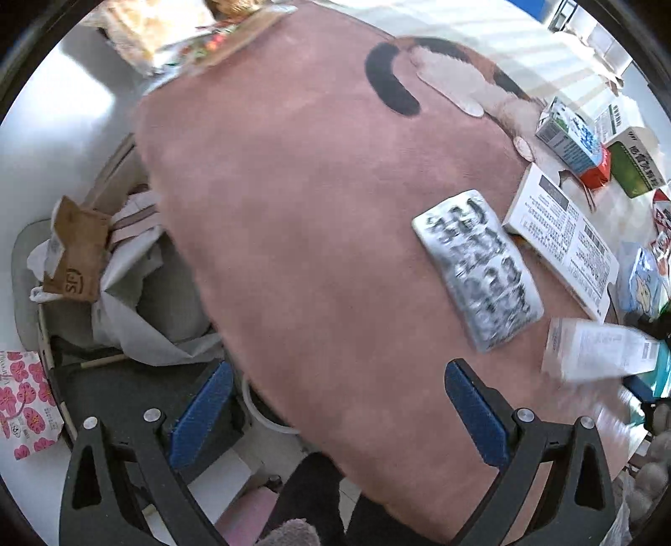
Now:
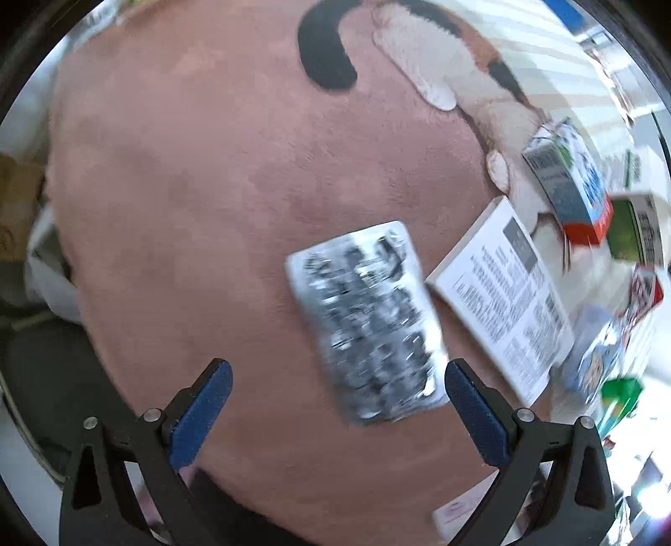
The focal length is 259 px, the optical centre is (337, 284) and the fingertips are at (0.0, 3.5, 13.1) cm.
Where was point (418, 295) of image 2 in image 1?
[500, 233]
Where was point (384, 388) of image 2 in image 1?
[496, 307]
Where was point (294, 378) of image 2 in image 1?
[431, 310]
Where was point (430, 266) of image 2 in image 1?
[501, 215]
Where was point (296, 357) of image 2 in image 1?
[431, 291]
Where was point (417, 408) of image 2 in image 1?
[523, 323]
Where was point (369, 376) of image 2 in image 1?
[484, 298]
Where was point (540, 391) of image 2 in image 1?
[606, 308]
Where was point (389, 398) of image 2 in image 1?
[501, 316]
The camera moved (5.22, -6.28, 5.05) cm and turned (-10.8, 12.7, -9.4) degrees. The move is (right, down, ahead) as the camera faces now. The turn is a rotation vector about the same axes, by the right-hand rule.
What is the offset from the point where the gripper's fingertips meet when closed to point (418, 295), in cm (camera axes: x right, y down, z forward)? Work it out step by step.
In image 1: (500, 233)
Lens distortion: large, but it mostly cancels out here
With the camera's turn undone = (500, 233) rotated by (10.8, -12.7, 9.4) degrees = (443, 210)
Shift in y = 210 - 295 = -85 px
Pixels from centre = 210 - 284 = -74 px
Depth = (focal length * move down - pixels from centre * move ahead) / shift = (259 * (-6.28) - (-74) * 5.05) / (-85) = (-1626.52 - (-373.7)) / (-85) = -1252.82 / (-85) = 14.7 cm
Right of the camera ~ 4.8 cm
Down from the camera ~ 0.6 cm
From the fingertips = (right, down, depth) - fingertips = (4.8, 0.6, 14.7) - (0.0, 3.5, 13.1) = (4.8, -2.9, 1.6) cm
Would closing now pinch that exact spot? no
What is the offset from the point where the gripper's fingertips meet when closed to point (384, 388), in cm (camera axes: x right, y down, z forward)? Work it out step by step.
In image 1: (496, 307)
Lens distortion: large, but it mostly cancels out here
With the camera's turn undone = (496, 307) rotated by (10.8, -12.7, 9.4) degrees = (423, 277)
Shift in y = 277 - 388 = -111 px
Pixels from centre = 277 - 284 = -7 px
Depth = (focal length * move down - pixels from centre * move ahead) / shift = (259 * (-6.28) - (-7) * 5.05) / (-111) = (-1626.52 - (-35.35)) / (-111) = -1591.17 / (-111) = 14.3 cm
Right of the camera ~ 2.8 cm
Down from the camera ~ 6.2 cm
From the fingertips = (right, down, depth) - fingertips = (2.8, 6.2, 14.3) - (0.0, 3.5, 13.1) = (2.8, 2.7, 1.2) cm
Would closing now pinch that exact spot? no
